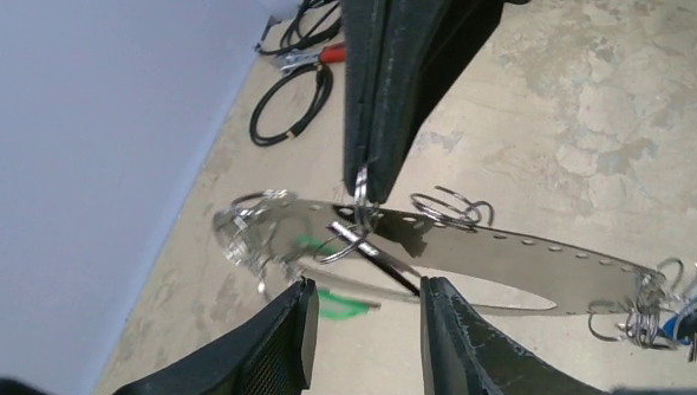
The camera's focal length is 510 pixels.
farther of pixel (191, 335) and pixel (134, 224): pixel (134, 224)
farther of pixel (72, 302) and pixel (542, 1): pixel (72, 302)
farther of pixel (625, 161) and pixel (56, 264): pixel (56, 264)
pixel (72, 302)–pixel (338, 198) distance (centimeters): 39.7
